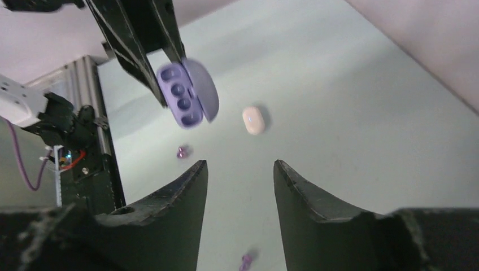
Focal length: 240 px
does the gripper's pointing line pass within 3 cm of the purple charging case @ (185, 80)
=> no
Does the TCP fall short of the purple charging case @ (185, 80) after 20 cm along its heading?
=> no
